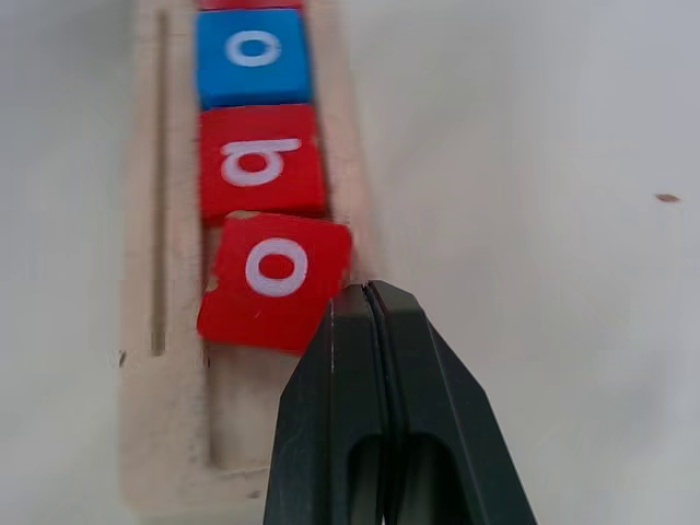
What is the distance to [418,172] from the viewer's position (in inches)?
4.88

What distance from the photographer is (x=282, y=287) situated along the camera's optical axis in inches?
3.59

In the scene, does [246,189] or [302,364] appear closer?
[302,364]

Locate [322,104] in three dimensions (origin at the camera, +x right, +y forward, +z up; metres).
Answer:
(-0.006, 0.119, 0.043)

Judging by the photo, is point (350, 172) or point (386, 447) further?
point (350, 172)

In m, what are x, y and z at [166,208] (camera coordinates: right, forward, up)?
(-0.043, 0.104, 0.013)

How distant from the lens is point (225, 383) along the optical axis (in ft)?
0.302

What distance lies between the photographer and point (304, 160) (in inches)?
4.19

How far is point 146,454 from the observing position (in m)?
0.082

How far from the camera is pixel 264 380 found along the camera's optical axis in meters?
0.094

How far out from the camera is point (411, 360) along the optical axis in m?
0.066

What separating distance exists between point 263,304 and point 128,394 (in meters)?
0.032

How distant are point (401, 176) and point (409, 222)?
0.014 metres

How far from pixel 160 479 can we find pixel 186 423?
0.011m

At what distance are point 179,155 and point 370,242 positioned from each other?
0.053 metres

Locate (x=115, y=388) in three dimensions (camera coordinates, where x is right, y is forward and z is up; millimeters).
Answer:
(-53, 99, -29)

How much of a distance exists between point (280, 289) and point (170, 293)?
0.026m

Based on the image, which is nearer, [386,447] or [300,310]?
[386,447]

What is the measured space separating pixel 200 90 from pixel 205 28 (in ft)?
0.069

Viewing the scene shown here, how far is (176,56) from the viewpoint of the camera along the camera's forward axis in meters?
0.120

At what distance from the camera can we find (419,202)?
0.121 meters
